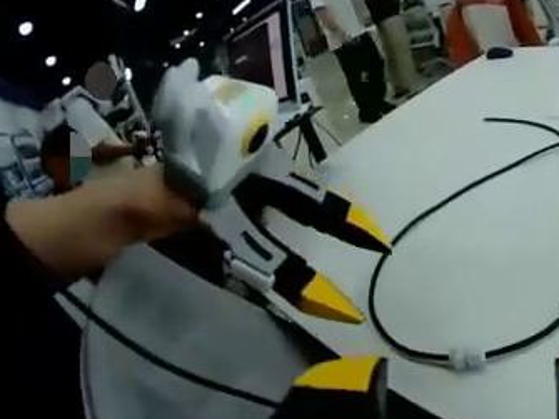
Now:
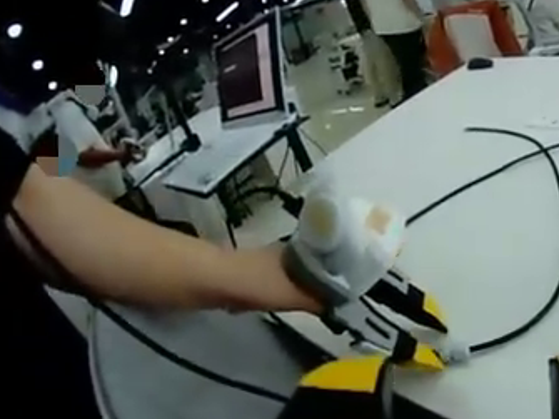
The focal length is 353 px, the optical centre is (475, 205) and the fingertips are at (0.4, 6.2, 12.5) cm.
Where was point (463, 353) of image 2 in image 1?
[478, 358]
